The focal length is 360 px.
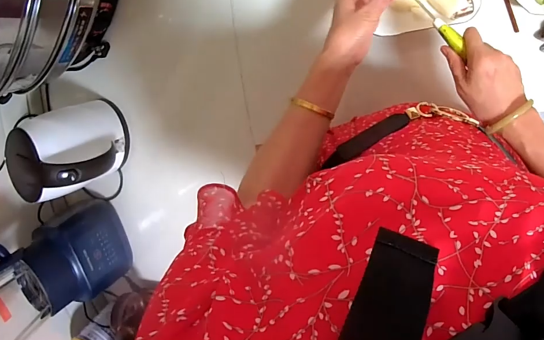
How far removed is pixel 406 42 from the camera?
0.489m

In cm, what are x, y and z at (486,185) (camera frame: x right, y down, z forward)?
(12.7, 1.1, 18.5)

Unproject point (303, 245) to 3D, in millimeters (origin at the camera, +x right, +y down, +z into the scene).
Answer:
(16, 40, 188)

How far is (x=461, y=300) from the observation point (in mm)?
146

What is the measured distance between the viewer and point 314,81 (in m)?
0.377

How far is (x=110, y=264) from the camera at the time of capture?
0.705 meters

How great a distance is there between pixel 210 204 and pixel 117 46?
52.3 cm

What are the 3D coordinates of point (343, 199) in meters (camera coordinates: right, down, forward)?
(0.040, 0.017, 0.199)

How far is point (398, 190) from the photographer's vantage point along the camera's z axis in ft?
0.638

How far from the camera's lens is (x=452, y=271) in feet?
0.507

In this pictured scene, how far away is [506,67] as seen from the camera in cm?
30.5

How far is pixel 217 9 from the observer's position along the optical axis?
0.560 meters

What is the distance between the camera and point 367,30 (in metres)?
0.361
